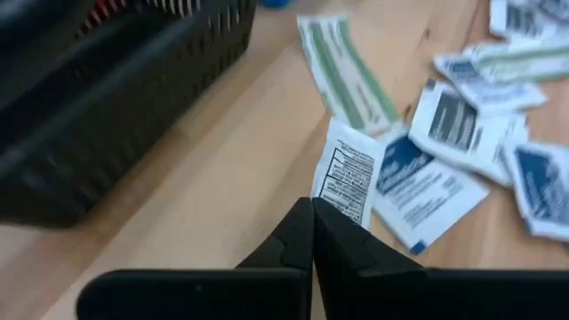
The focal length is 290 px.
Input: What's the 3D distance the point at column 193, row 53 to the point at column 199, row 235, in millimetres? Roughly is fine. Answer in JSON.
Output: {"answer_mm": 73}
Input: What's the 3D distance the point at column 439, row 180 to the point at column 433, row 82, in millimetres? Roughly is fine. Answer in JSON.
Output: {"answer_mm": 66}
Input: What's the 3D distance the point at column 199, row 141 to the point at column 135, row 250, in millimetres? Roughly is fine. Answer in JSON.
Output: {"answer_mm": 55}
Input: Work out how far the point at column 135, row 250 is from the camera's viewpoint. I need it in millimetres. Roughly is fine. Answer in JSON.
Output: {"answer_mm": 111}
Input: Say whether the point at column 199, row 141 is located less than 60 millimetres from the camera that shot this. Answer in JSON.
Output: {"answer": false}
